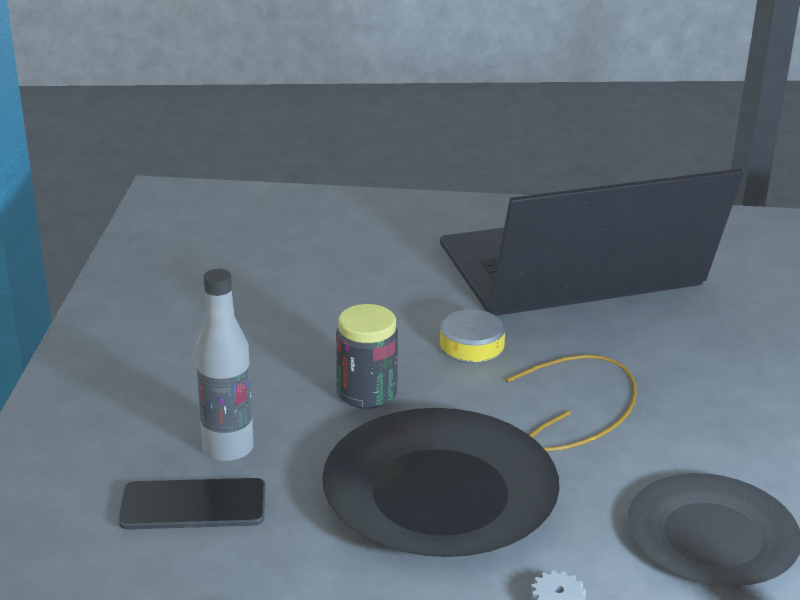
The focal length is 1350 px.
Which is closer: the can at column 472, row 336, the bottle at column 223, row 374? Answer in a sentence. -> The bottle is nearer the lens.
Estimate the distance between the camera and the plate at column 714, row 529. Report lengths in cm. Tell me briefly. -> Close to 147 cm.
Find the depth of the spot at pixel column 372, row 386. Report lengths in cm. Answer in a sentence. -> I'd say 164 cm.
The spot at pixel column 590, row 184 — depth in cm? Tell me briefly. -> 424 cm from the camera.
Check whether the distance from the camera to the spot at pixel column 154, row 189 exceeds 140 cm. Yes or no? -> Yes.
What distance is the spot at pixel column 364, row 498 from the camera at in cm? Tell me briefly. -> 150 cm from the camera.
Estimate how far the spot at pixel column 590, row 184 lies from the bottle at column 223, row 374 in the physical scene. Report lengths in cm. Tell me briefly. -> approx 289 cm
